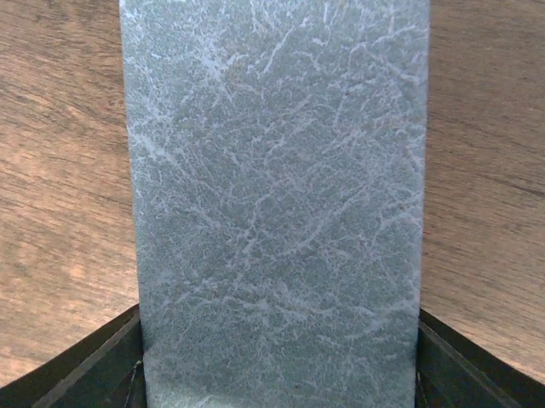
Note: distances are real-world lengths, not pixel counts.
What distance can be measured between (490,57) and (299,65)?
6.5cm

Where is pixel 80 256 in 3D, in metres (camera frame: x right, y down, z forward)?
(-0.067, 0.019, 0.117)

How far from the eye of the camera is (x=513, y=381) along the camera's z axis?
0.057 meters

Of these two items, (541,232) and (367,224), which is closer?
(367,224)

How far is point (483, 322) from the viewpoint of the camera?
0.105m

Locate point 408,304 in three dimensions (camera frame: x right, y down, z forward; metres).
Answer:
(0.031, 0.022, 0.074)

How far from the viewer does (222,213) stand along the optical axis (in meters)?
0.074

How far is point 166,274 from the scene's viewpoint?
0.251 feet

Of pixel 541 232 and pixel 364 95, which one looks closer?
pixel 364 95

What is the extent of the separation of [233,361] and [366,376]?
3.1 centimetres

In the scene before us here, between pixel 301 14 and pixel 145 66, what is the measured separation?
0.035 metres

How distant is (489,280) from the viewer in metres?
0.104

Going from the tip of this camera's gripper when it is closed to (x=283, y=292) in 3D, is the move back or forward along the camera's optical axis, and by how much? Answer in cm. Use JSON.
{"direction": "back", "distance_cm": 2.0}

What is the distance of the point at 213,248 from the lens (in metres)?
0.075

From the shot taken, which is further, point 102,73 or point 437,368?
point 102,73

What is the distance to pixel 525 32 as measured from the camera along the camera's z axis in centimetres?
9.4

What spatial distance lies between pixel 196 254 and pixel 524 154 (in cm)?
9.9

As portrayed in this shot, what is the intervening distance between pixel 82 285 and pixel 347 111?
0.109 m

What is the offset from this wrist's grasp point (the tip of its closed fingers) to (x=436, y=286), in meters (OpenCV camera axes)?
(0.051, -0.008, 0.010)

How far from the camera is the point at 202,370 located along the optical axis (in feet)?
0.257

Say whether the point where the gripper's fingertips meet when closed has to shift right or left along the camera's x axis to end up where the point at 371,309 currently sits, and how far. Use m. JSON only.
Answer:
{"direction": "right", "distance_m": 0.021}

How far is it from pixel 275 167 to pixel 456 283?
0.245ft

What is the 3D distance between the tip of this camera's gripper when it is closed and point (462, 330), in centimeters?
6.2

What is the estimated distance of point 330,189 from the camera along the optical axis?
0.071 metres

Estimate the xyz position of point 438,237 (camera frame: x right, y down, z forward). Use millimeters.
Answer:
(53, 11, 104)
